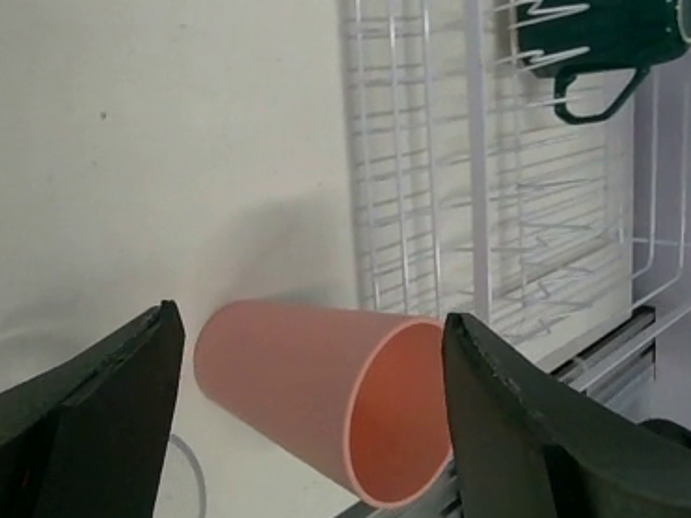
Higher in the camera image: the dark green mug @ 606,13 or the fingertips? The dark green mug @ 606,13 is higher in the camera image.
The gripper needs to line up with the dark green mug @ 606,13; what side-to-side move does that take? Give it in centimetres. Best guess: 18.5 centimetres to the right.
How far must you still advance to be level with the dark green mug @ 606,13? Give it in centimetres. 35.8 centimetres.
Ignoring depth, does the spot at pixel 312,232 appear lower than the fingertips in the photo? No.
